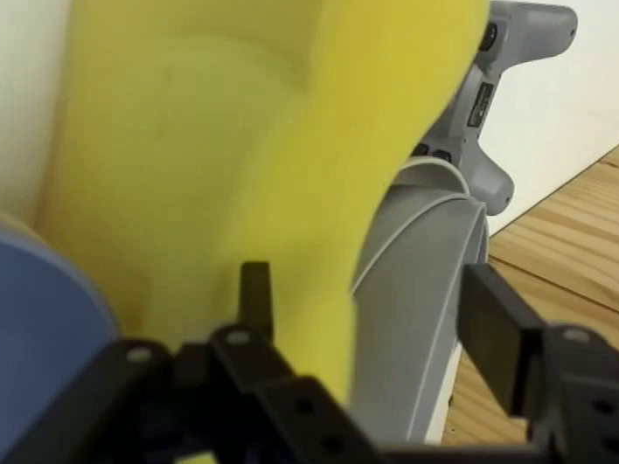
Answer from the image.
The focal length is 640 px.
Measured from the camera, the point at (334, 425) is 9.3 centimeters away.
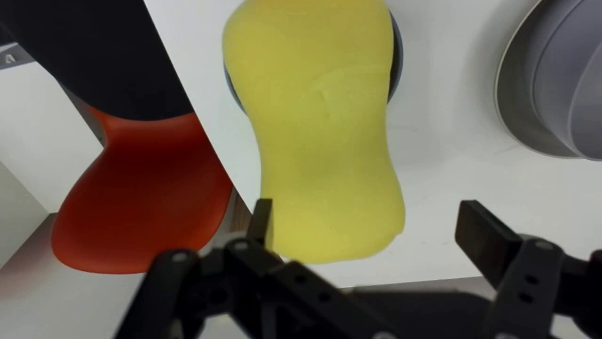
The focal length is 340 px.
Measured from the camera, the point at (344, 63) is 24.6 centimeters away.
